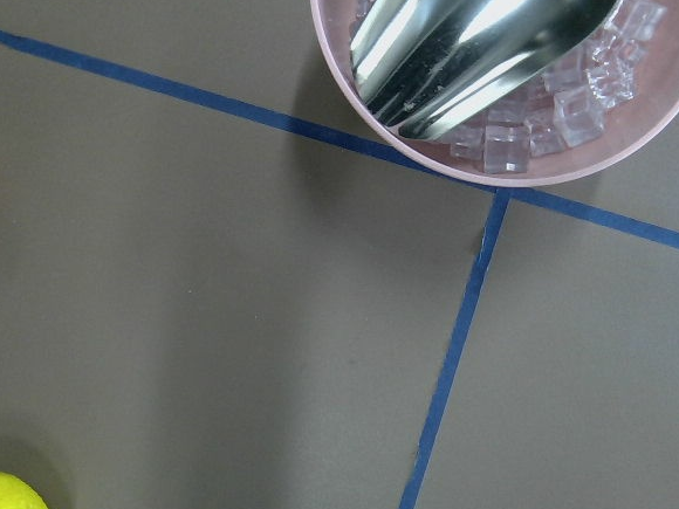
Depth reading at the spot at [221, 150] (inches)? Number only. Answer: 14.2
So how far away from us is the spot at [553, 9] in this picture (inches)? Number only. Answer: 10.8
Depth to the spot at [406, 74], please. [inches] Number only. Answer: 11.6
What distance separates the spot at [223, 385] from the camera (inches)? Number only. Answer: 14.4
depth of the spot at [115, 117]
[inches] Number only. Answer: 14.3
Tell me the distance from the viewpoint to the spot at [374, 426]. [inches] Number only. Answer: 14.3
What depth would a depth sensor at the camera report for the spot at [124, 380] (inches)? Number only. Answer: 14.4
